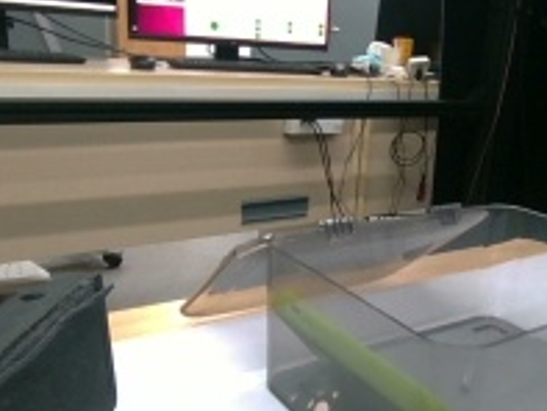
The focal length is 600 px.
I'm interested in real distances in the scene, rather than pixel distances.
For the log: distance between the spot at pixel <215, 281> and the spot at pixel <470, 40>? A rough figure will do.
4 feet.
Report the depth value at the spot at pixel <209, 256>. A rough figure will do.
8 feet.
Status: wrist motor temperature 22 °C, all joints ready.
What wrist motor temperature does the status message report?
22 °C
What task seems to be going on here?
Possibly handling items around a clear box
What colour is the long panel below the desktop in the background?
The long panel is beige.
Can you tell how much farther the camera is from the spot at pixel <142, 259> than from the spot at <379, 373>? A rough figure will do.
7 feet.
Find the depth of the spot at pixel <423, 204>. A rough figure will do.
7 feet.
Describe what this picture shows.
A clear grey plastic box with a green object in or behind it sits on a pale surface next to a dark object, with a desk, monitors and hanging cables in the background.
